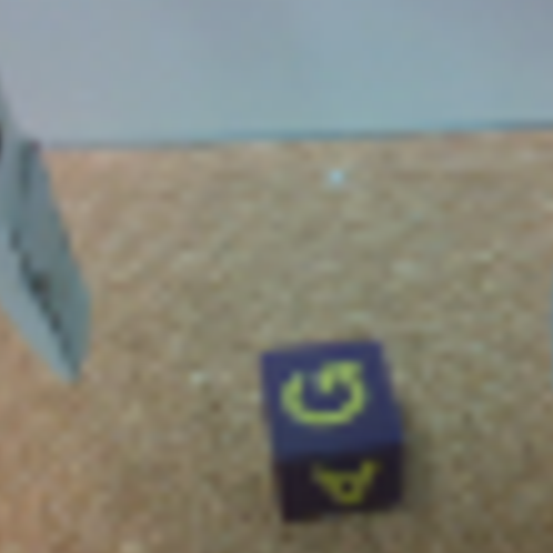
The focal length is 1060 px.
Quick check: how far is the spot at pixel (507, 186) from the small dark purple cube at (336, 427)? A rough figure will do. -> I'd say 14 centimetres.
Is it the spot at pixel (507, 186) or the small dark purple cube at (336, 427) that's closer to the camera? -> the small dark purple cube at (336, 427)
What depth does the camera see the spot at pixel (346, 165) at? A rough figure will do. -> Somewhere near 38 centimetres.
